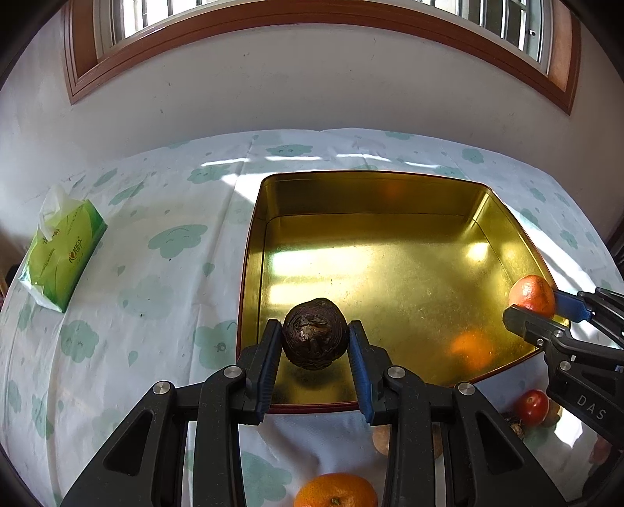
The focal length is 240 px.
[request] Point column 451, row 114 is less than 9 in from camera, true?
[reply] No
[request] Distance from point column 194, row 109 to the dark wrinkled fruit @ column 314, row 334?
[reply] Approximately 22.8 in
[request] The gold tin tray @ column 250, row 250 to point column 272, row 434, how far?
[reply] Approximately 4.5 in
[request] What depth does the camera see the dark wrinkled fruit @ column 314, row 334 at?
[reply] Approximately 4.1 in
